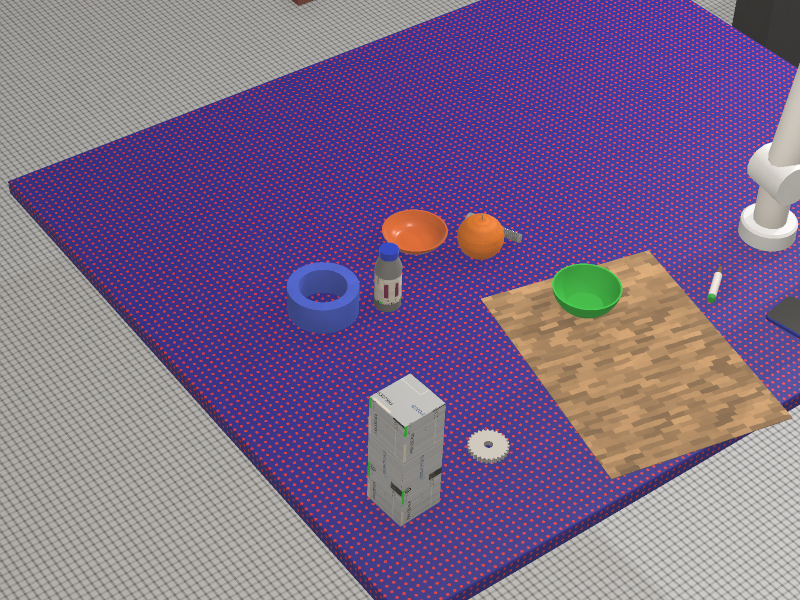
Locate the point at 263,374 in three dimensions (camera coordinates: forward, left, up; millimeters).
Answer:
(2520, 204, -111)

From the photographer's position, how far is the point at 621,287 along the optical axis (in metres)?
2.622

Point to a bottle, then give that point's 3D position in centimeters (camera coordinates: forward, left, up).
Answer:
(388, 278), at (258.4, 1.8, 3.3)

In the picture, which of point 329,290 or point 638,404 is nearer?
point 638,404

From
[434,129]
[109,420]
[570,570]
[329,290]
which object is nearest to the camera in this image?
[329,290]

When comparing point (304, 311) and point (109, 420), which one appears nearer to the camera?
point (304, 311)

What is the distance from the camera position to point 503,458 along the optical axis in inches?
94.59

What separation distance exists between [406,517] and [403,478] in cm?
8.5

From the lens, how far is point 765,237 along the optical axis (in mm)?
2742

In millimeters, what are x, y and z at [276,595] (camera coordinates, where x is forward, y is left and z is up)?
(3187, 233, -558)

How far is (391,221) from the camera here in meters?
2.763

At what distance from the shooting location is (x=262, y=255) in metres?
2.723

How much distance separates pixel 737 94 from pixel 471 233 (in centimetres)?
70.6

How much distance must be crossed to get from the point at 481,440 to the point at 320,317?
330 mm

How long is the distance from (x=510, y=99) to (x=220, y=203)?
0.593 metres

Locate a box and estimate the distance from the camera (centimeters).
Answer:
(405,449), 220.6 centimeters

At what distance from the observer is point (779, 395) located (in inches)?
99.04

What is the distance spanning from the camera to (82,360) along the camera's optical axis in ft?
11.959

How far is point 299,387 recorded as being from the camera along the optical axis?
2501 mm
